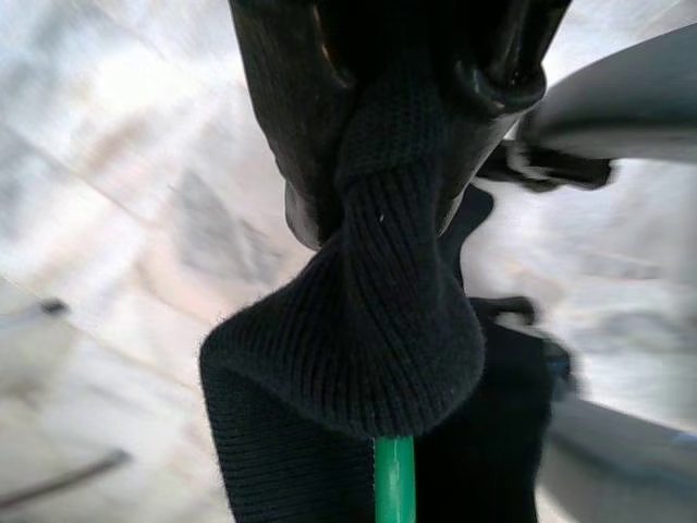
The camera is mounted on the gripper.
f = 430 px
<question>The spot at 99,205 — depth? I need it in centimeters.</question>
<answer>Approximately 81.1 cm.</answer>
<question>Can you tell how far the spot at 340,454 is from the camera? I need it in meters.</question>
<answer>Approximately 0.086 m.</answer>
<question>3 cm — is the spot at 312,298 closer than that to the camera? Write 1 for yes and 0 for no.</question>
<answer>0</answer>
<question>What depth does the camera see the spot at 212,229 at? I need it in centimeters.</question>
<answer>Approximately 80.2 cm.</answer>
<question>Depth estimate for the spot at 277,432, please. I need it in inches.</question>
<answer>Approximately 3.3 in.</answer>
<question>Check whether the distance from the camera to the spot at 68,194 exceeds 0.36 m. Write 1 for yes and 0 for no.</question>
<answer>1</answer>
